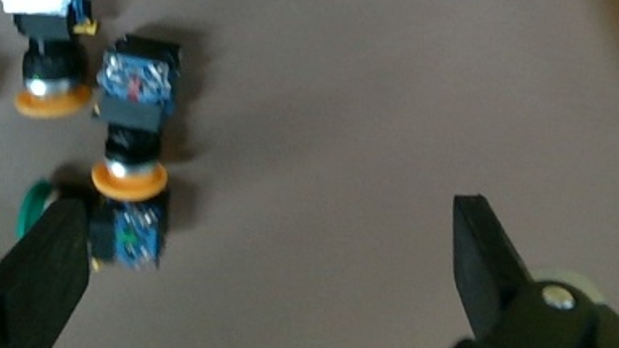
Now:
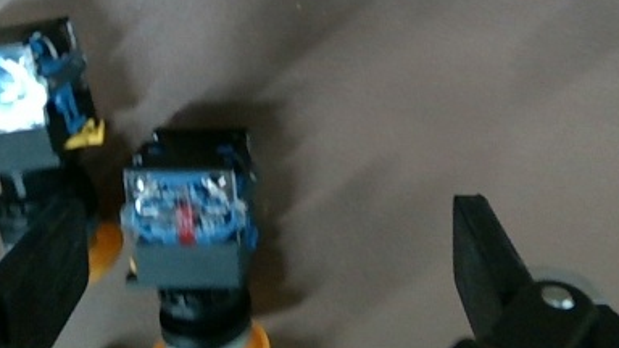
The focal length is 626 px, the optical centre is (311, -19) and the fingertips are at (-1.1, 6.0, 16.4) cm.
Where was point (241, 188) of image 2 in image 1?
[170, 76]
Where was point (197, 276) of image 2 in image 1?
[133, 120]
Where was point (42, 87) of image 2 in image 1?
out of view
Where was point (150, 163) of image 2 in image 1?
[121, 50]
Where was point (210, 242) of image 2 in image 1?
[145, 102]
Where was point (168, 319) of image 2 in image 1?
[111, 143]
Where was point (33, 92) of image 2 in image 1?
out of view
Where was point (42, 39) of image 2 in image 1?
out of view
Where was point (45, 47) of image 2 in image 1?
out of view
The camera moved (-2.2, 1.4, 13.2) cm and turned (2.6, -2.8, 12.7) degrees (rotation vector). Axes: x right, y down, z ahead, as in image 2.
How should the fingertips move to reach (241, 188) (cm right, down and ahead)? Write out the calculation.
Same point in image 1: (170, 76)
Lens distortion: small
Without the rotation = (170, 76) rotated by (-2.6, 2.8, -12.7) degrees = (228, 130)
Shift in y = 130 - 188 = -58 px
Pixels from centre = 130 - (-19) = 149 px
Depth = (focal length × move down - pixels from centre × move ahead) / shift = (626 × 1.4 - 149 × 13.2) / (-58) = (876.4 - 1966.8) / (-58) = -1090.4 / (-58) = 18.8 cm
Right of the camera = (x - centre x) × depth / focal length = (241 - 311) × 18.8 / 626 = -2.1 cm
Down from the camera = (y - centre y) × depth / focal length = (188 - (-19)) × 18.8 / 626 = 6.2 cm
Offset = (right, down, depth) - fingertips = (-2.1, 6.2, 18.8) - (-1.1, 6.0, 16.4) = (-1.0, 0.2, 2.4) cm
If I closed now, would that point be between the fingertips? no
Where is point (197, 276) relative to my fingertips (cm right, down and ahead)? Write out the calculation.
Same point in image 1: (133, 120)
Lens distortion: small
Without the rotation = (133, 120) rotated by (-2.6, 2.8, -12.7) degrees = (201, 181)
Shift in y = 181 - 276 = -95 px
Pixels from centre = 181 - (-19) = 200 px
Depth = (focal length × move down - pixels from centre × move ahead) / shift = (626 × 1.4 - 200 × 13.2) / (-95) = (876.4 - 2640) / (-95) = -1763.6 / (-95) = 18.6 cm
Right of the camera = (x - centre x) × depth / focal length = (197 - 311) × 18.6 / 626 = -3.4 cm
Down from the camera = (y - centre y) × depth / focal length = (276 - (-19)) × 18.6 / 626 = 8.8 cm
Offset = (right, down, depth) - fingertips = (-3.4, 8.8, 18.6) - (-1.1, 6.0, 16.4) = (-2.3, 2.8, 2.2) cm
If I closed now, would that point be between the fingertips? no
